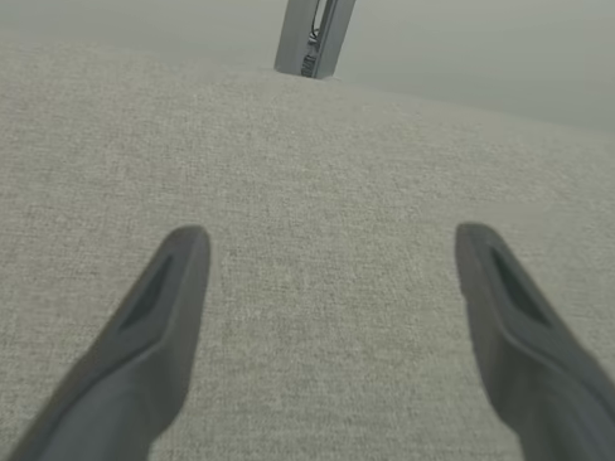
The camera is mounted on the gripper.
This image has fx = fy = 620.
In terms of depth, which comes first from the camera: pixel (376, 101) or pixel (529, 43)?
pixel (376, 101)
What's the spatial distance between pixel (376, 101) and pixel (299, 194), in mm? Just the number.
150
I need to know: is pixel (299, 194) nearer the camera than pixel (483, 122) is? Yes or no?
Yes
Work out how far pixel (393, 374) is from pixel (130, 54). (in mm) Just the number.
250
Could you estimate how far pixel (130, 54) is from the camera, in mm? Just the number.
355
How far away from the viewer does pixel (437, 239) sit, in mm? Just the number.
262
I need the actual distance from pixel (529, 43) to pixel (483, 122), not the on-screen one. (in mm) Just the number.
354
camera to pixel (393, 374) distance pls
(in mm) Just the number.
199
